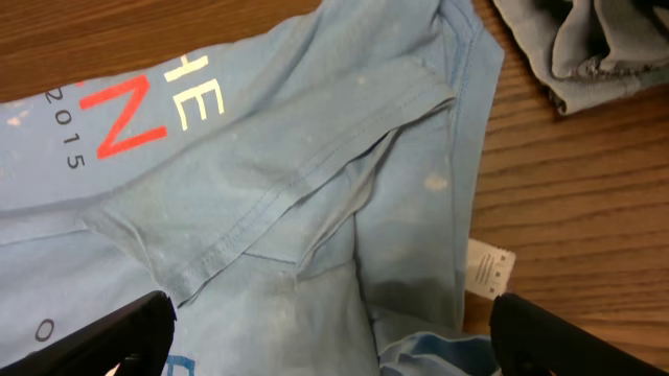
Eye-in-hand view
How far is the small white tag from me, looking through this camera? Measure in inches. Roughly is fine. It's 7 inches away.
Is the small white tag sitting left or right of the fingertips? Going by the photo, right.
